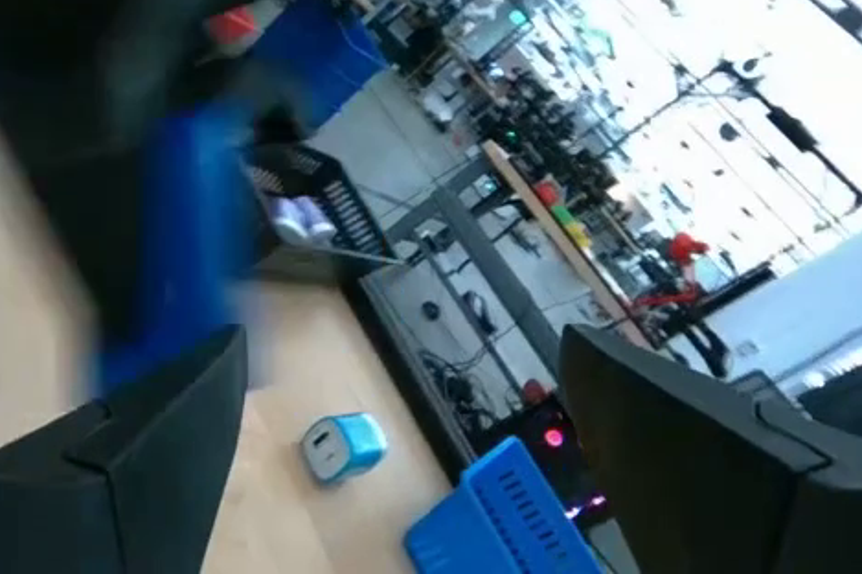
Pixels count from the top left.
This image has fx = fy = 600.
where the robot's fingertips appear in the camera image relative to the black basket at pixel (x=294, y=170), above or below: below
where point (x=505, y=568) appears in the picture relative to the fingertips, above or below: below
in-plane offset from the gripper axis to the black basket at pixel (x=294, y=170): 5.1 cm left; 5.5 cm down
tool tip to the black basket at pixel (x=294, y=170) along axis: 36.7 cm
